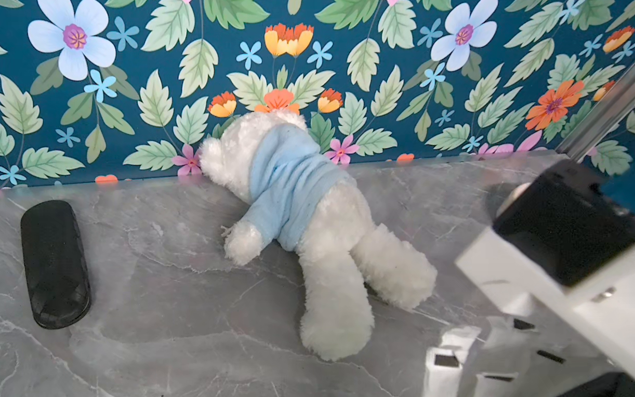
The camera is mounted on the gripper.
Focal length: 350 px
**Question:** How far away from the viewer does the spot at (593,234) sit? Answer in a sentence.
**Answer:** Its depth is about 0.130 metres.

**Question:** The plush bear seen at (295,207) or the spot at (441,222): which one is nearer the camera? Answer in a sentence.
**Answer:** It's the plush bear seen at (295,207).

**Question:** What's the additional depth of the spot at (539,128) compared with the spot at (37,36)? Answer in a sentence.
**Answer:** Depth difference is 0.395 metres.

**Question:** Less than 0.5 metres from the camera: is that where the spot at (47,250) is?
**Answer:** Yes.

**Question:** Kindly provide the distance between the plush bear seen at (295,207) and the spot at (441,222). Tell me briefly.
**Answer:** Somewhere around 0.280 metres.

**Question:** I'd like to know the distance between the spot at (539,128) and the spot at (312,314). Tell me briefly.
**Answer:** About 0.577 metres, straight-line.

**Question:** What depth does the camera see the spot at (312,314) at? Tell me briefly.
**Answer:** Maybe 0.354 metres.

